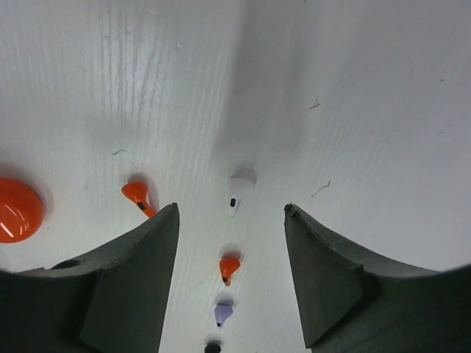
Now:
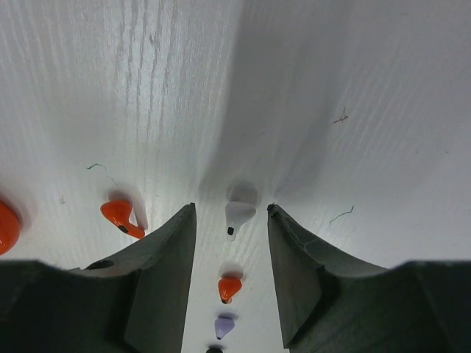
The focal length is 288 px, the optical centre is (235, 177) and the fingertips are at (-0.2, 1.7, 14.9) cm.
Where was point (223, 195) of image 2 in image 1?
[225, 174]
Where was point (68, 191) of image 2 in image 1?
[92, 177]
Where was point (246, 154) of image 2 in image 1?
[244, 137]
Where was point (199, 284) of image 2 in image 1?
[200, 268]
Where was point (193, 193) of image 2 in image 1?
[200, 173]
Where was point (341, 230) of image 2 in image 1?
[321, 203]
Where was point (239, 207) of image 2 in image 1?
[239, 183]
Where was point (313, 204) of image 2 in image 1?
[298, 179]
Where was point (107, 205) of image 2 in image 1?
[127, 186]
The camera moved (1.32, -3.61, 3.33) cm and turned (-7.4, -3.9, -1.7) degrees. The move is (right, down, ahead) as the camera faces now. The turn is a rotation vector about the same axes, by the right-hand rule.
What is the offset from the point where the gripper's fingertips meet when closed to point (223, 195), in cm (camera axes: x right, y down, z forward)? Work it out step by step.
Same point in image 1: (225, 174)
Lens distortion: small
Corrected for the turn = (225, 174) rotated by (7.4, 3.9, 1.7) degrees = (245, 137)
Parallax in y = 137 - 195 = -58 px
Pixels from centre = 137 - 177 = -40 px
Depth = (focal length * move down - pixels from centre * move ahead) / parallax = (288 * (-3.61) - (-40) * 3.33) / (-58) = (-1039.68 - (-133.2)) / (-58) = -906.48 / (-58) = 15.6 cm
Right of the camera = (x - centre x) * depth / focal length = (223 - 235) * 15.6 / 288 = -0.6 cm
Down from the camera = (y - centre y) * depth / focal length = (195 - 177) * 15.6 / 288 = 1.0 cm
From the fingertips = (right, down, depth) - fingertips = (-0.6, 1.0, 15.6) - (-0.2, 1.7, 14.9) = (-0.4, -0.7, 0.7) cm
If I closed now, would that point be between the fingertips? maybe
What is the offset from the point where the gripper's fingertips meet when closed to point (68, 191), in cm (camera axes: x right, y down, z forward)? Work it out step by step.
Same point in image 1: (92, 177)
Lens distortion: small
Corrected for the turn = (92, 177) rotated by (7.4, 3.9, 1.7) degrees = (115, 136)
Parallax in y = 136 - 191 = -55 px
Pixels from centre = 136 - 177 = -41 px
Depth = (focal length * move down - pixels from centre * move ahead) / parallax = (288 * (-3.61) - (-41) * 3.33) / (-55) = (-1039.68 - (-136.53)) / (-55) = -903.15 / (-55) = 16.4 cm
Right of the camera = (x - centre x) * depth / focal length = (68 - 235) * 16.4 / 288 = -9.5 cm
Down from the camera = (y - centre y) * depth / focal length = (191 - 177) * 16.4 / 288 = 0.8 cm
From the fingertips = (right, down, depth) - fingertips = (-9.5, 0.8, 16.4) - (-0.2, 1.7, 14.9) = (-9.3, -0.9, 1.5) cm
If I closed now, would that point be between the fingertips? no
